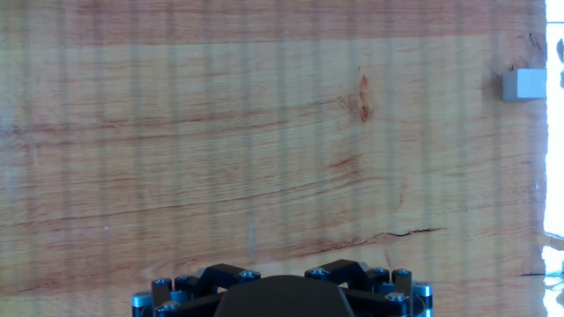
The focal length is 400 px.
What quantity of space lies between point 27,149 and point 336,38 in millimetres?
363

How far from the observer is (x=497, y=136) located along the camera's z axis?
44.9 cm

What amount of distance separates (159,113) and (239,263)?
190 millimetres

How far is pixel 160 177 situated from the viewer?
17.48 inches

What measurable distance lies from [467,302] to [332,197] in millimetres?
194

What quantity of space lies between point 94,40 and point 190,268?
0.27 meters

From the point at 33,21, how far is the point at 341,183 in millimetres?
384

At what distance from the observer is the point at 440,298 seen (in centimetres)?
45.2

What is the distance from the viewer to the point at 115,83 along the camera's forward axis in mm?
442

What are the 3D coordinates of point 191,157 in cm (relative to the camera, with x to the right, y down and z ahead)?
(-10.5, -0.8, 44.4)

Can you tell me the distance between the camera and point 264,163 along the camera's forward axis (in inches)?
17.56

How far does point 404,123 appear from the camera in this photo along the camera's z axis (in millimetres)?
448

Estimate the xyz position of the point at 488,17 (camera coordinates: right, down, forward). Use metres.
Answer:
(0.227, -0.164, 0.446)

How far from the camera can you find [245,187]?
17.56 inches

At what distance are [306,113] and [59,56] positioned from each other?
0.915ft

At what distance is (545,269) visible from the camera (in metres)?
0.45

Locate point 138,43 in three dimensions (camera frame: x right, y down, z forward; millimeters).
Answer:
(-162, -133, 441)

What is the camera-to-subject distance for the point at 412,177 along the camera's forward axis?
1.472 feet
